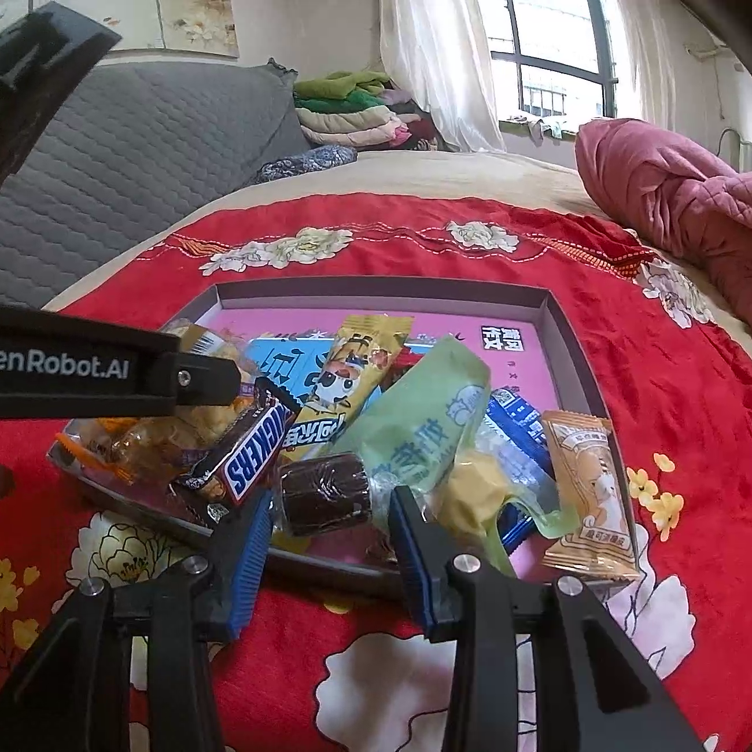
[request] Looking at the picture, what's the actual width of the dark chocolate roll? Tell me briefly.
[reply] About 28 mm.
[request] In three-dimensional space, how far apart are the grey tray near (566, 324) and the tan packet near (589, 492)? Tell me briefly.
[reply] It comes to 146 mm.
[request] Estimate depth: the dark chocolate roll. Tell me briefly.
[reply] 108 mm.
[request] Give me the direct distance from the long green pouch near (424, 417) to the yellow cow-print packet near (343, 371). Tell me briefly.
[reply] Looks like 42 mm.
